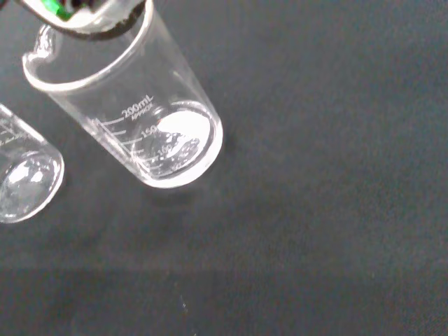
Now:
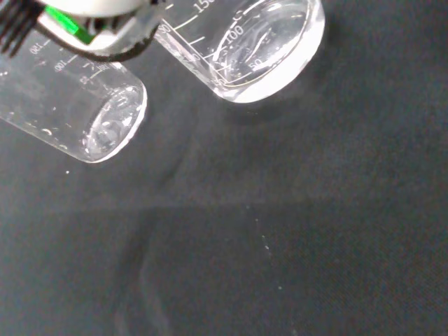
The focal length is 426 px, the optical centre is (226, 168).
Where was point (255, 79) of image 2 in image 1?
[173, 174]
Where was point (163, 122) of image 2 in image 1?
[83, 191]
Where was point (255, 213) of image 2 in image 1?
[173, 278]
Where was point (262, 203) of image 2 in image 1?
[179, 270]
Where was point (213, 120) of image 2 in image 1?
[132, 197]
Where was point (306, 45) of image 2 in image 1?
[211, 154]
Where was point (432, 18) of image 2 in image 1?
[292, 151]
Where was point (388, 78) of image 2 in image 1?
[266, 188]
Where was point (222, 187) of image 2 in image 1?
[145, 255]
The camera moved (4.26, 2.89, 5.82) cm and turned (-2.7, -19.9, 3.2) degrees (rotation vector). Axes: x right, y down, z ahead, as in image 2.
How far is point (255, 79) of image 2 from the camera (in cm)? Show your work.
Match in image 1: (173, 174)
Lens distortion: small
With the camera's turn undone = (173, 174) rotated by (2.7, 19.9, -3.2) degrees = (323, 152)
Disparity in y = 152 - 79 = 73 px
Pixels from centre = 152 - 168 = -16 px
Depth = (focal length * move down - pixels from centre * move ahead) / disparity = (426 * 2.89 - (-16) * 5.82) / 73 = (1231.14 - (-93.12)) / 73 = 1324.26 / 73 = 18.1 cm
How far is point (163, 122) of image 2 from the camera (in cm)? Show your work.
Match in image 1: (83, 191)
Lens distortion: small
With the camera's turn undone = (83, 191) rotated by (2.7, 19.9, -3.2) degrees = (237, 174)
Disparity in x = 237 - 163 = 74 px
Pixels from centre = 237 - 226 = 11 px
Depth = (focal length * move right - pixels from centre * move ahead) / disparity = (426 * 4.26 - 11 * 5.82) / 74 = (1814.76 - 64.02) / 74 = 1750.74 / 74 = 23.7 cm
